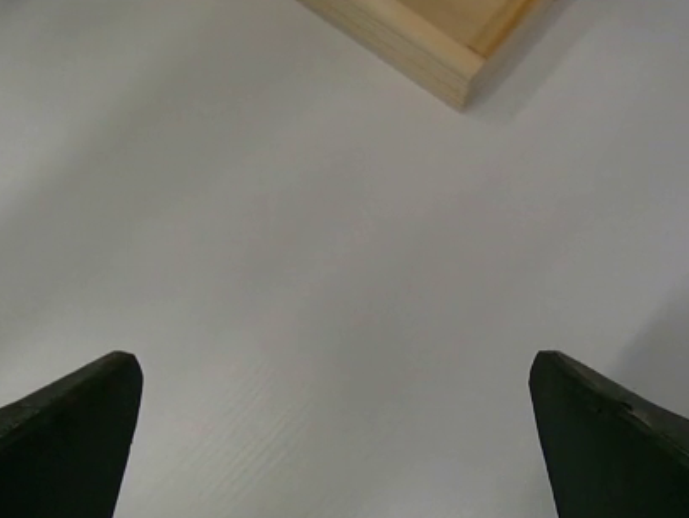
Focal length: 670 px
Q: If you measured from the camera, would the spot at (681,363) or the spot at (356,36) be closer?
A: spot at (681,363)
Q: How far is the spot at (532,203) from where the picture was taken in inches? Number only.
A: 18.1
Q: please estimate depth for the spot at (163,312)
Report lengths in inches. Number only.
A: 17.5
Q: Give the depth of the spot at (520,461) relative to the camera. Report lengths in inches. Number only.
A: 16.2
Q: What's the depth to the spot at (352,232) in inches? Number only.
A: 18.0
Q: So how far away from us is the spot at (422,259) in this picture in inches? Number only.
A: 17.7
